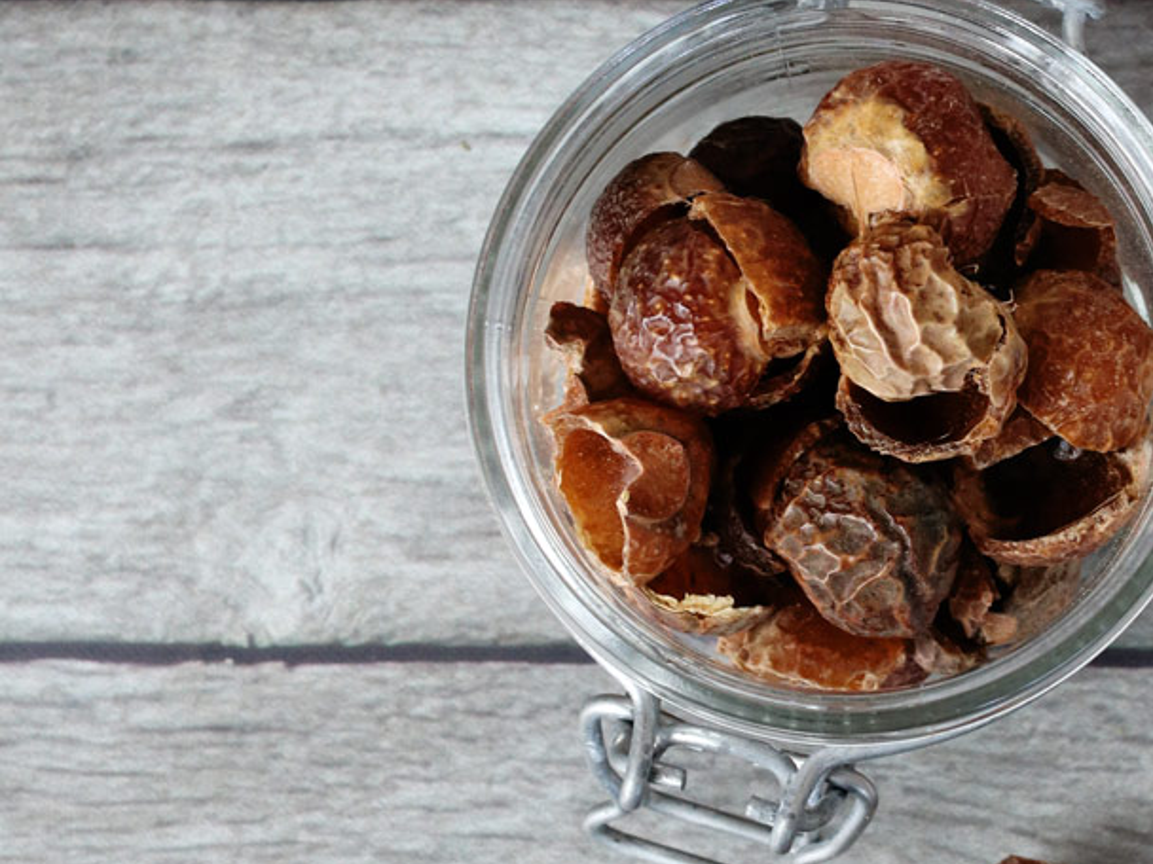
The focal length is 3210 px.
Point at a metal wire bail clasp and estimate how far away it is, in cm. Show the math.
Location: (761, 785)
Endpoints: (586, 745), (848, 846)
Apparent span = √((848 − 586)² + (846 − 745)²) = 281 px
Actual span ≈ 3.5 cm
Depth = focal length × actual span ÷ apparent span = 3210 × 3.5 ÷ 281 = 40.0 cm
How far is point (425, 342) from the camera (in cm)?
41.8
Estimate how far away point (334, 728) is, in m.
0.421
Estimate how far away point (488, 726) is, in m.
0.420
